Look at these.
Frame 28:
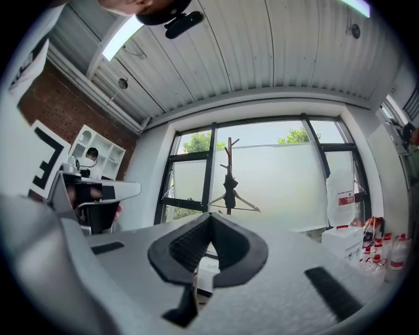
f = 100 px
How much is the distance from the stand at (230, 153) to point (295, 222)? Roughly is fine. 1.2 m
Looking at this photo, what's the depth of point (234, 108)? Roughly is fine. 1.5 m
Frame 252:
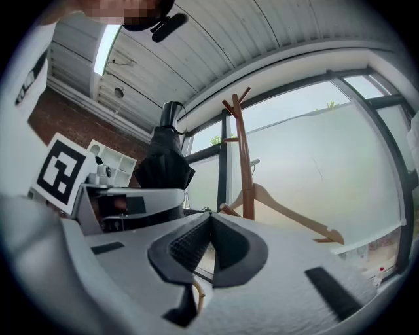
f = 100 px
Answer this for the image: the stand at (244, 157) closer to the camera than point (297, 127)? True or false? True
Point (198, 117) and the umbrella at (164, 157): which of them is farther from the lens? Point (198, 117)
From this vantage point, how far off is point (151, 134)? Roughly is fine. 2.1 m
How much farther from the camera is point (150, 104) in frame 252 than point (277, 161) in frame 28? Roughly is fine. 0.4 m
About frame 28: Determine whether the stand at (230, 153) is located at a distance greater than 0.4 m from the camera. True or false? True
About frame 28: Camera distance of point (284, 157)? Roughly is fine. 1.2 m
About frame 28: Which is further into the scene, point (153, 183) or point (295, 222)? Point (153, 183)
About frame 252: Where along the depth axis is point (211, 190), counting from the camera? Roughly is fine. 1.2 m
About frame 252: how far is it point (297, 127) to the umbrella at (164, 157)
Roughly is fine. 1.1 m
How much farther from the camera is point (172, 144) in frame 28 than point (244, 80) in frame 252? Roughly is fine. 1.1 m
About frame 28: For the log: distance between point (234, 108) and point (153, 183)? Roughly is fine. 1.9 m
